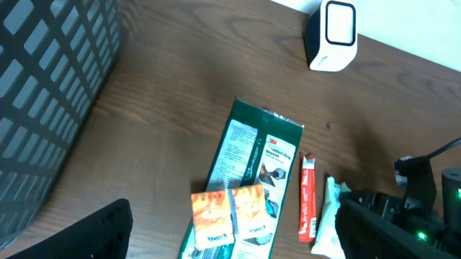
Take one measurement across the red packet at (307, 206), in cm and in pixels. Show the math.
Real size ≈ 14.7 cm
Endpoints: (307, 155), (307, 242)
Apparent size = 242 − 155 = 87 px
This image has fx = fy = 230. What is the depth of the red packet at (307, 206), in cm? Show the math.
Depth = focal length × real size / apparent size = 230 × 14.7 / 87 = 38.9 cm
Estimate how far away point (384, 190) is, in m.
0.467
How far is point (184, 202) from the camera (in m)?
0.364
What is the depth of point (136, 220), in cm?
34.1
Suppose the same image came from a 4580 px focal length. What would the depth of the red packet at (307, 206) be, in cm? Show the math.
Depth = focal length × real size / apparent size = 4580 × 14.7 / 87 = 773.9 cm
